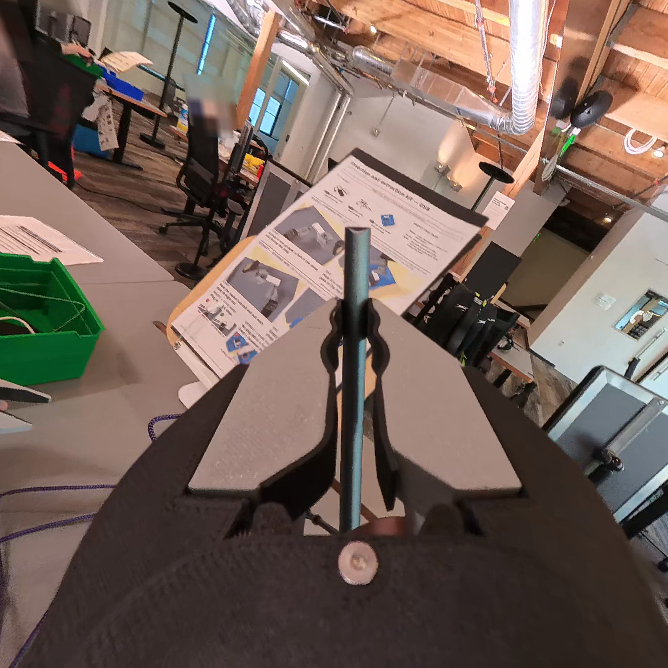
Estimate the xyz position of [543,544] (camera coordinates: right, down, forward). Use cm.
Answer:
(3.5, 3.5, 5.3)

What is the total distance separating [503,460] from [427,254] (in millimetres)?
474

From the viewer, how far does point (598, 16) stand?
2.08 metres

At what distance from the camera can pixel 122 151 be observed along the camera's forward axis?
4039 mm

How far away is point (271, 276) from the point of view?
54.4 cm

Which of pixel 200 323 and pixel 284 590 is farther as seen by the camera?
pixel 200 323

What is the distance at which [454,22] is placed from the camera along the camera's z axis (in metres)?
4.31

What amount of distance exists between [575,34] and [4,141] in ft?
9.71

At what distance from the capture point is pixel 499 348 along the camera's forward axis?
2.27 metres

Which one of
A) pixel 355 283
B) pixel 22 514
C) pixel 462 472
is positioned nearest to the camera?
pixel 462 472

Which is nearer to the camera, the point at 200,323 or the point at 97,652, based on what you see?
the point at 97,652

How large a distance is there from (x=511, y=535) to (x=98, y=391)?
0.64 metres

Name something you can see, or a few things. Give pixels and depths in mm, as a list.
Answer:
- slim dark hub (352, 271): 126 mm
- green bin (44, 348): 479 mm

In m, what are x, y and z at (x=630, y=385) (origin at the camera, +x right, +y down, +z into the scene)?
(0.581, 0.101, 0.614)

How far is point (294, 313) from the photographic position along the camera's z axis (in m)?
0.51

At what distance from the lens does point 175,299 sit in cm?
85.7

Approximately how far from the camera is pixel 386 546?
51 millimetres

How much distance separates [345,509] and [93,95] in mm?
5050
